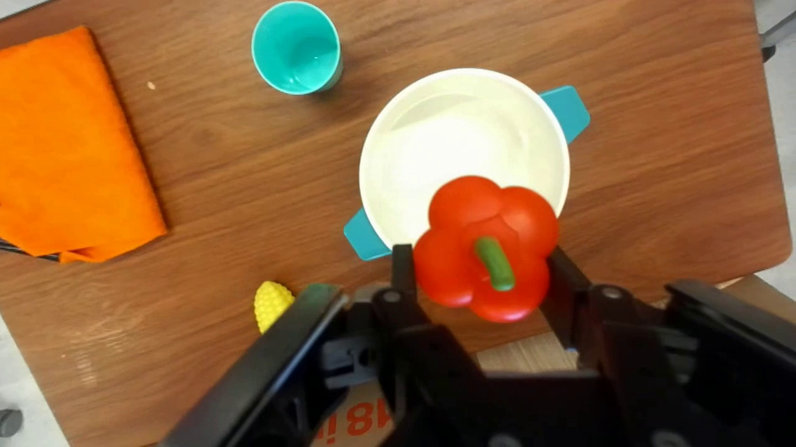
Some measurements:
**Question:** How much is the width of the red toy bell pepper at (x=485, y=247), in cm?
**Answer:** Around 4.0 centimetres across.

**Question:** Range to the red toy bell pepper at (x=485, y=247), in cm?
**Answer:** It's about 13.7 centimetres away.

